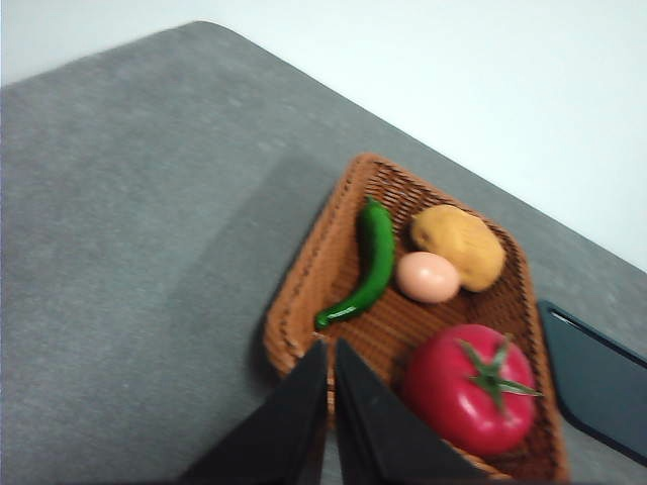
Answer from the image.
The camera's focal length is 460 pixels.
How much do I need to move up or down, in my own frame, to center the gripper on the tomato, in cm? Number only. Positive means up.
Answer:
-11.2
